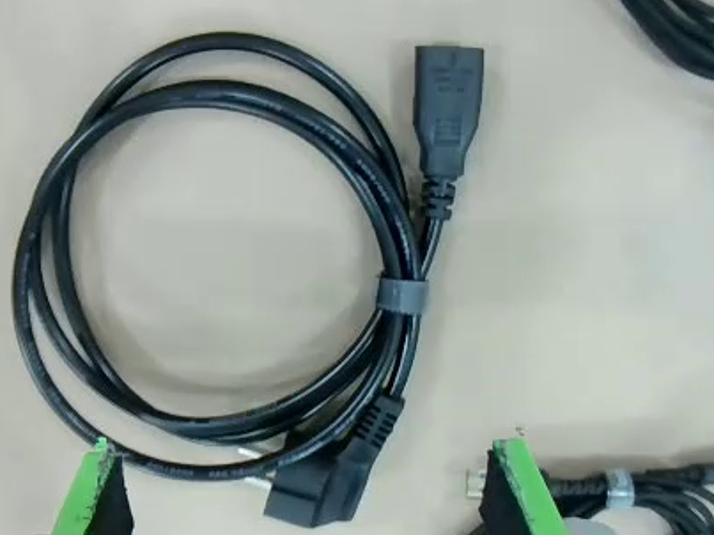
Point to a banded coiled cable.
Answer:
(397,294)

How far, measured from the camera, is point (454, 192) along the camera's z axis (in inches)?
8.86

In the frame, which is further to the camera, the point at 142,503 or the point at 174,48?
the point at 142,503

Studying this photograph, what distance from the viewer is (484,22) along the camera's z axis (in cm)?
21.8

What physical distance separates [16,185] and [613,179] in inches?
9.15

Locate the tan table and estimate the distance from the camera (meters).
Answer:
(628, 284), 0.241 meters

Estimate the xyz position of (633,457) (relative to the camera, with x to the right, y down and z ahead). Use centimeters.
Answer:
(12.4, 8.3, 26.0)

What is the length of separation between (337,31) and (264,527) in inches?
8.16

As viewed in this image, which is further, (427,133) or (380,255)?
(380,255)

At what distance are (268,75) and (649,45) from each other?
0.474ft

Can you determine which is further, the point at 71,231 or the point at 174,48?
the point at 71,231

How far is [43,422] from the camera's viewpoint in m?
0.254

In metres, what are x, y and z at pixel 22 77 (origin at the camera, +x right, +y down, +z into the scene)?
(-0.128, -0.076, 0.219)

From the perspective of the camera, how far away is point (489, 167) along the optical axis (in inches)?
9.06

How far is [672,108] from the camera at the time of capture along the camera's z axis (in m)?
0.224

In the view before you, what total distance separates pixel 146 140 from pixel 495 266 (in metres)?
0.138

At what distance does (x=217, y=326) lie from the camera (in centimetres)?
24.4

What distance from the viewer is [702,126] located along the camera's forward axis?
22.6 centimetres

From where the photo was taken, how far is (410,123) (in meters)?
0.226
